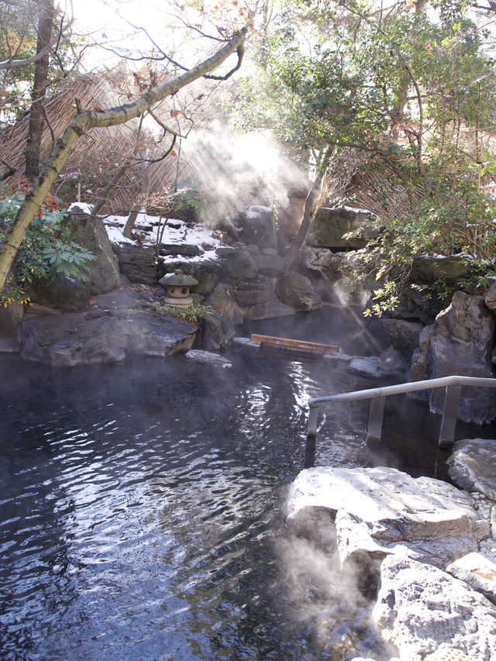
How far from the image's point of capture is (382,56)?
729cm

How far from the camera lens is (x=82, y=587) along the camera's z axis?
11.7 feet

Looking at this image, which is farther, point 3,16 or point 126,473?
point 3,16

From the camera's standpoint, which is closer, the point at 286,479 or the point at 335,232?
the point at 286,479

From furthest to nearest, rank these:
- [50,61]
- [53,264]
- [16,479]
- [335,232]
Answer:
1. [335,232]
2. [50,61]
3. [53,264]
4. [16,479]

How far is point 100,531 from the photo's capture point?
4.28m

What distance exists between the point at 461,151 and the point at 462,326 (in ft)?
10.3

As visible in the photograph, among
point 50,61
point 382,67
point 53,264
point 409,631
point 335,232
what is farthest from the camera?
point 335,232

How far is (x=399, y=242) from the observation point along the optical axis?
8.07 m

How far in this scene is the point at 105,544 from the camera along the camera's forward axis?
409 cm

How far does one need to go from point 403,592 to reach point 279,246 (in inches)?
549

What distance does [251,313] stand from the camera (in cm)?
1445

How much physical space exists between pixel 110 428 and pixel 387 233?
6.05 meters

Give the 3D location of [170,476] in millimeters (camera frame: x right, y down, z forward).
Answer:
(-907, 1706, 5336)

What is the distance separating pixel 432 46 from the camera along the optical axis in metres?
7.18

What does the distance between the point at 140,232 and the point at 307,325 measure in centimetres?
577

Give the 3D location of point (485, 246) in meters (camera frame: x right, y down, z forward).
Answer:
(4.05, -1.43, 7.82)

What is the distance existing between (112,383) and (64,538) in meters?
4.56

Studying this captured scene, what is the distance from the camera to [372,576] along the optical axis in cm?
369

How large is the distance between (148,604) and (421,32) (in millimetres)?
8262

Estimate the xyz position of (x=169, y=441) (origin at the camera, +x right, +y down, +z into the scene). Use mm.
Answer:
(-1081, 1523, 6297)

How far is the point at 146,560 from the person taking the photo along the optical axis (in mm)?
3893

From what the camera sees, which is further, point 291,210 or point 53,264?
point 291,210
